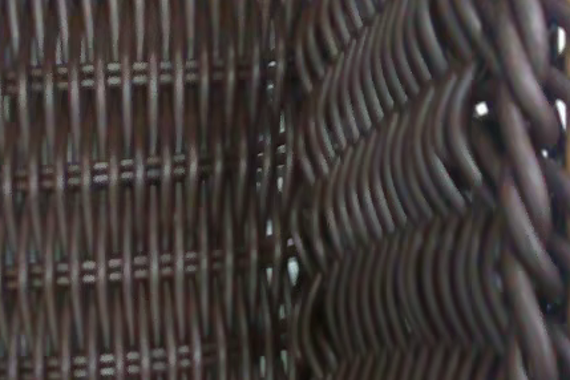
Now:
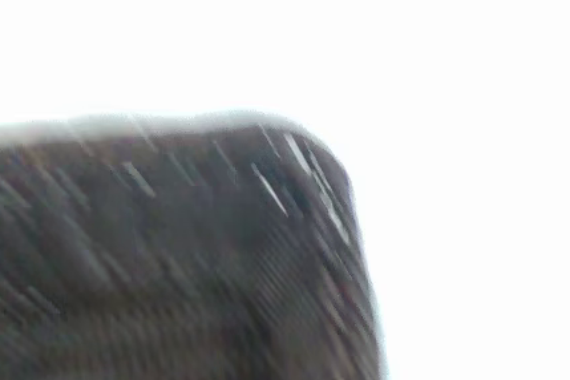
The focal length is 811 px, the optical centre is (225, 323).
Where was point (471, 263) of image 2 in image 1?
out of view
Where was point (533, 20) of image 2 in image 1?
out of view
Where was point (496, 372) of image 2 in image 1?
out of view
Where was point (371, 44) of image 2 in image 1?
out of view
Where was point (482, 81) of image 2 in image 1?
out of view
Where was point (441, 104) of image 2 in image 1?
out of view
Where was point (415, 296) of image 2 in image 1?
out of view
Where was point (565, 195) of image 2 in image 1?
out of view
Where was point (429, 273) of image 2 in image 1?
out of view
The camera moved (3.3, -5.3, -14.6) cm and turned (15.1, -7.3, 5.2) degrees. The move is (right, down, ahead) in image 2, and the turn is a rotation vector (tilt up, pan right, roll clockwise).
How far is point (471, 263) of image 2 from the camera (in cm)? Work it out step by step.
Same point in image 1: out of view, so can't triangulate
Depth ≈ 39.7 cm
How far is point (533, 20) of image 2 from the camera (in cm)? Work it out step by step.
Same point in image 1: out of view, so can't triangulate
Depth ≈ 44.9 cm
